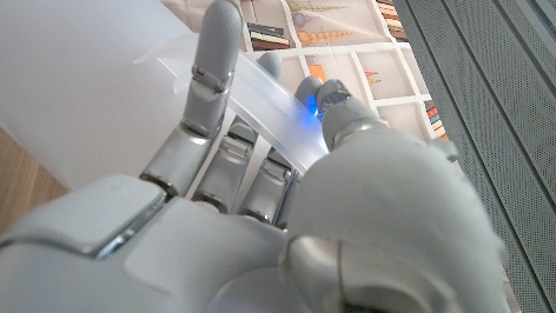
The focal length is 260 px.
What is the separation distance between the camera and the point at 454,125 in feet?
4.95

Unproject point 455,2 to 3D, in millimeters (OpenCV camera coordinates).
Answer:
(985, -792, 1472)

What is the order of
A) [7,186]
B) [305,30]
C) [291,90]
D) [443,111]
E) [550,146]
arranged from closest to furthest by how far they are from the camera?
[7,186]
[291,90]
[305,30]
[550,146]
[443,111]

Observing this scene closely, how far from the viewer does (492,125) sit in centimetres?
130.2

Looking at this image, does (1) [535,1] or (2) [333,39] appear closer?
(2) [333,39]

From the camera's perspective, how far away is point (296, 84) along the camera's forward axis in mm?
699

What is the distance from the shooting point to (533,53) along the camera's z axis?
3.690 ft

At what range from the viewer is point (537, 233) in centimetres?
114.2

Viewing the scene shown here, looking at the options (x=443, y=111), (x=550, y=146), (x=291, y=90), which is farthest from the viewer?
(x=443, y=111)

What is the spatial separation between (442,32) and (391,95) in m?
1.16

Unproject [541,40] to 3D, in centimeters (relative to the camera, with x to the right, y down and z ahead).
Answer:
(107.8, -44.1, 109.3)

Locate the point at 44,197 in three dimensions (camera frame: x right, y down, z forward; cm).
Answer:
(-32.7, 5.2, 35.9)

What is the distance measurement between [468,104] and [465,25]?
389mm

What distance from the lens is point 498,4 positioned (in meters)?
1.25

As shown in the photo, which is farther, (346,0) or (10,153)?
(346,0)

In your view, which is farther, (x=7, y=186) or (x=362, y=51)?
(x=362, y=51)

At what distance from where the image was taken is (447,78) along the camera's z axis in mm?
1541

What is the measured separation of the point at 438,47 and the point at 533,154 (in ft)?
2.49

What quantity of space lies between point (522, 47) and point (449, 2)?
0.52 meters

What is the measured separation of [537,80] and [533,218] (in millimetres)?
542

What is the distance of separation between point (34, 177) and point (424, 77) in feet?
6.30

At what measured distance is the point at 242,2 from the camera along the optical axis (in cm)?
77.3

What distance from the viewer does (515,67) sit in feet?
3.92
